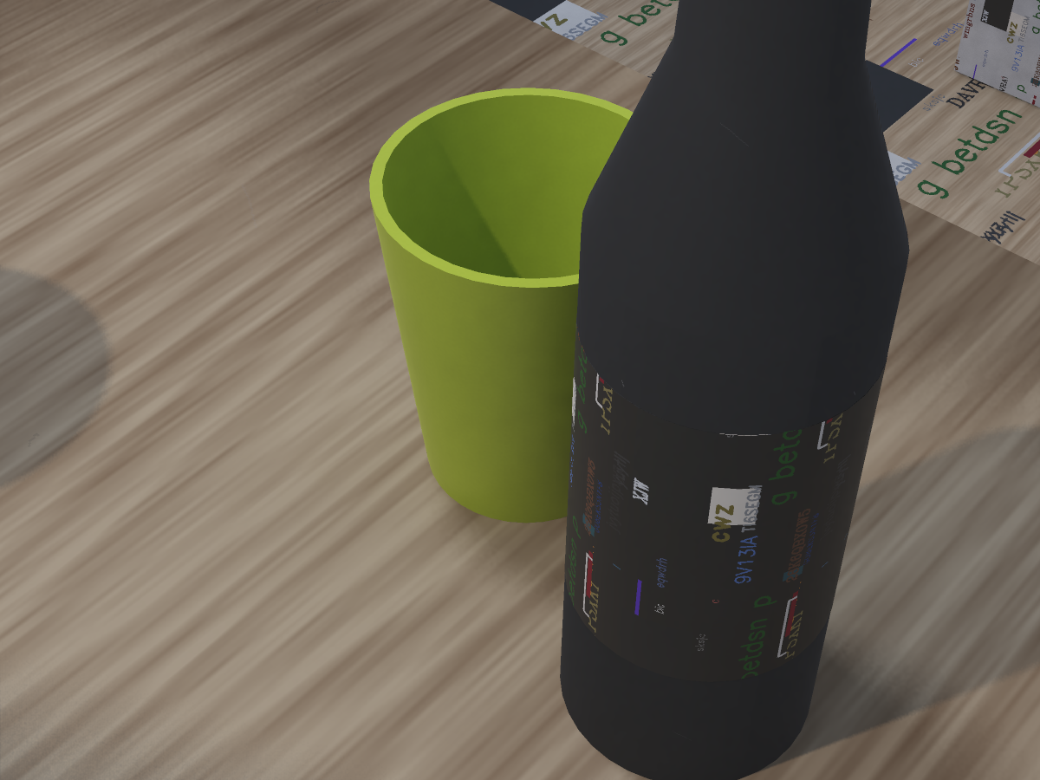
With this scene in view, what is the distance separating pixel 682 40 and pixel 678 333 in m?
0.050

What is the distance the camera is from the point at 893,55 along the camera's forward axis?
184.9cm

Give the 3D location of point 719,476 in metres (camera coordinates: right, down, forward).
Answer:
(0.037, 0.016, 0.324)

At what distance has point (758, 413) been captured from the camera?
0.312 metres

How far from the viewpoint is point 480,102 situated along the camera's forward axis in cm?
43.0

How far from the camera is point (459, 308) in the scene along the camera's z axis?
39.1 cm

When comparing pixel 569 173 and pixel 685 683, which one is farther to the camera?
pixel 569 173

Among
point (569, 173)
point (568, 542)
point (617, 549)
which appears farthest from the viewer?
point (569, 173)

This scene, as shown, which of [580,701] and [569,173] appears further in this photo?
[569,173]

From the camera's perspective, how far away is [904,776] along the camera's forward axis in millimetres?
399

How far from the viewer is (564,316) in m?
0.389

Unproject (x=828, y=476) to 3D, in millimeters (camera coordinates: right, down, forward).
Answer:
(59, 16, 332)

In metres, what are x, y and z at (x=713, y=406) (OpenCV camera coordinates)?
(0.035, 0.003, 0.311)

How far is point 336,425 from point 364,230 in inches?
3.26

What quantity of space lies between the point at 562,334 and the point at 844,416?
0.090m

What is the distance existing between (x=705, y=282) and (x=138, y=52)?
360mm

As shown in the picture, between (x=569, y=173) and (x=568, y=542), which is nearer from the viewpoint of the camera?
(x=568, y=542)

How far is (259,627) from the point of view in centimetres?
42.7

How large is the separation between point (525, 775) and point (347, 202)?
0.703 feet

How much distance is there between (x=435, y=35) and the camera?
2.006ft

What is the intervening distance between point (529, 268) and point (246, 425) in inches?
3.50

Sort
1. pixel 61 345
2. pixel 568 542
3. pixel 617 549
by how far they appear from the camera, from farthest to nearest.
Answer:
1. pixel 61 345
2. pixel 568 542
3. pixel 617 549

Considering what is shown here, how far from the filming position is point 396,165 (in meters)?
0.418
